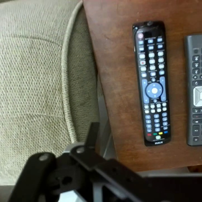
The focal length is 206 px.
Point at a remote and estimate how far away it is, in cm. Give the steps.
Location: (153, 84)
Endpoints: (148, 21), (156, 145)
Size in pixels = sqrt((156 - 148)^2 + (145 - 21)^2) = 124 px
Physical size: about 20.6 cm
Depth = focal length * physical size / size in pixels = 206 * 20.6 / 124 = 34.2 cm
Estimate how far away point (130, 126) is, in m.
0.384
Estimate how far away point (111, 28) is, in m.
0.330
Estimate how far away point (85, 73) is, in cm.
31.5
